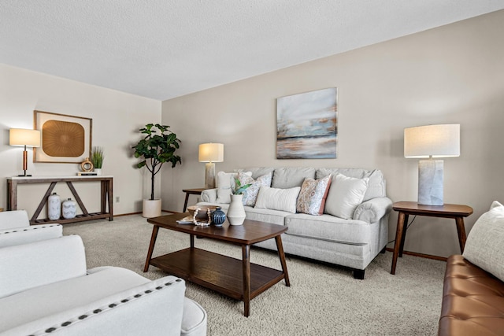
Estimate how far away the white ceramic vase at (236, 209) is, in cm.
224.4
